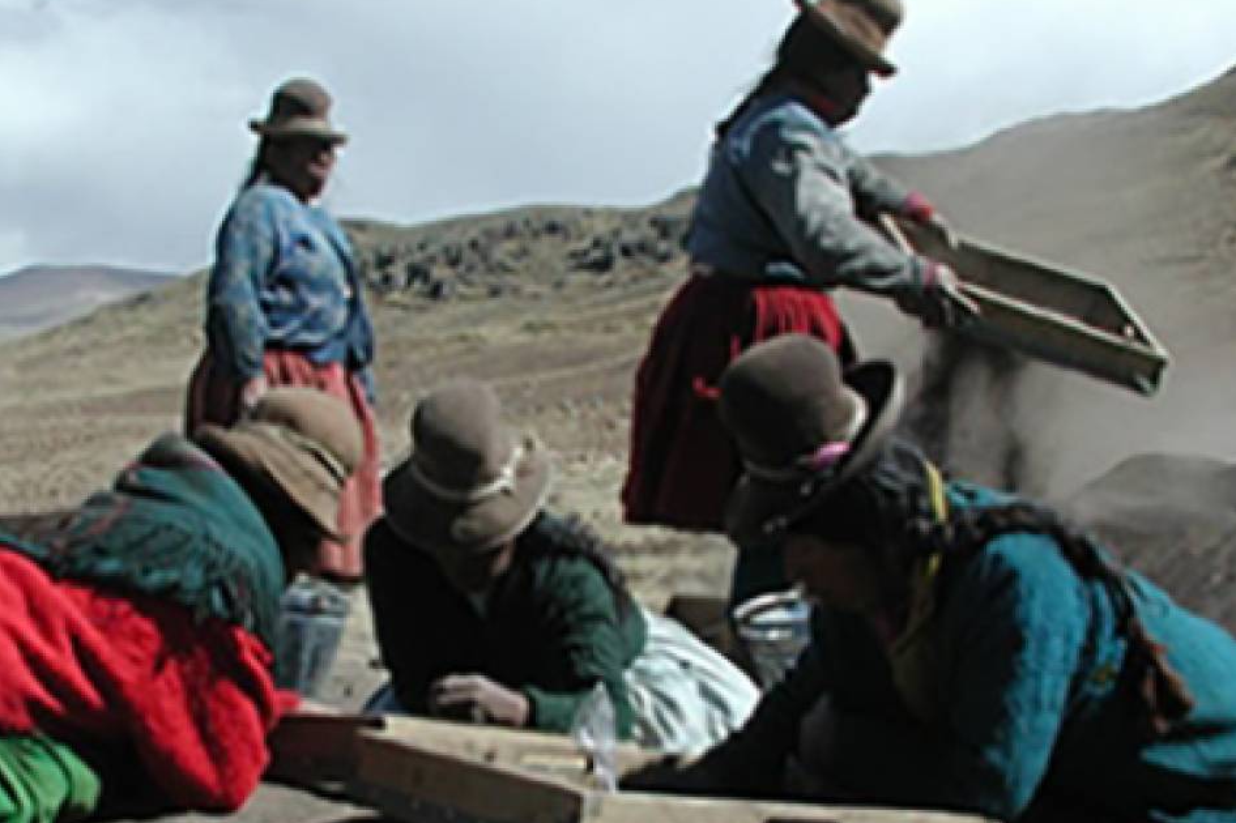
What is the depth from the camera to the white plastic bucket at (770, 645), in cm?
614.1
